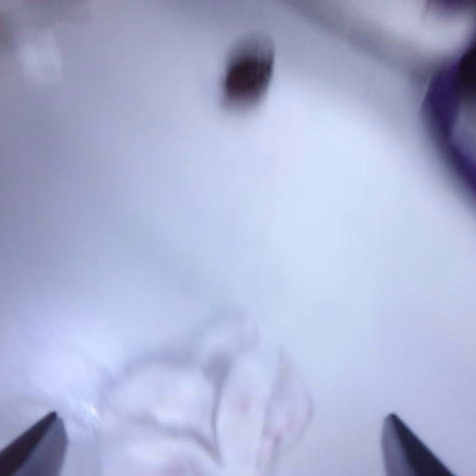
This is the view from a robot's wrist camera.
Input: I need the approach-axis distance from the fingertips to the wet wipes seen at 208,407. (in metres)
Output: 0.076 metres
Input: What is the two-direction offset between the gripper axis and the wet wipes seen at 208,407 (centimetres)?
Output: Left: 1.7 centimetres / down: 8.5 centimetres
